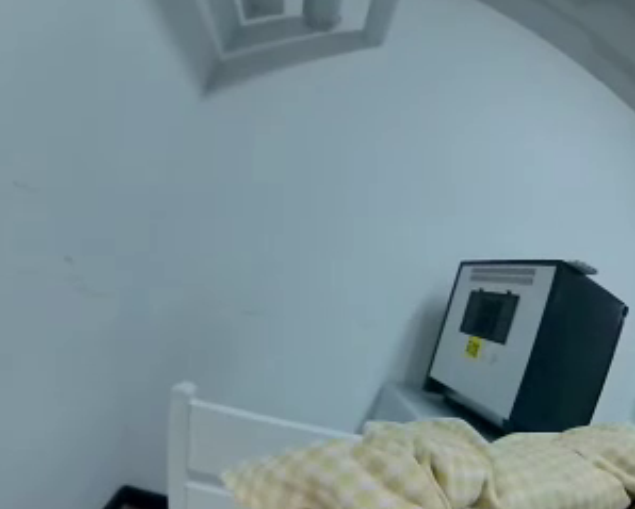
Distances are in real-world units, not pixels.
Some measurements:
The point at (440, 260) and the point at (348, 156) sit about 50.7 centimeters from each other.
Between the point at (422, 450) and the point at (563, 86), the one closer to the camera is the point at (422, 450).
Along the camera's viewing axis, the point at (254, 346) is 112.6 centimeters out.
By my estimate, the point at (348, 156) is 121.2 centimeters from the camera.
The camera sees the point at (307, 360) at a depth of 111.5 centimeters.
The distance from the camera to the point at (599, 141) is 124.9 centimeters.
